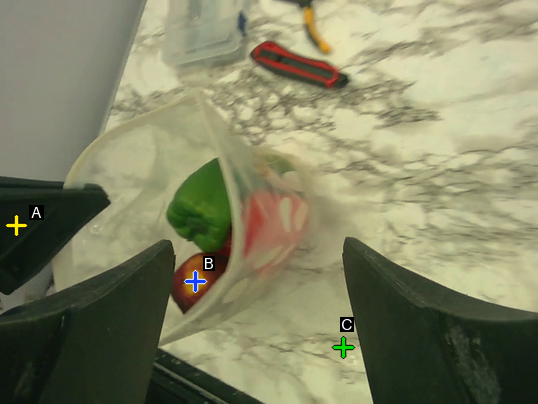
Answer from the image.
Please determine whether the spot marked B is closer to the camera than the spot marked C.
yes
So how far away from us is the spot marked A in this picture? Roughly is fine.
about 0.21 m
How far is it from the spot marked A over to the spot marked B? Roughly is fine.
about 0.15 m
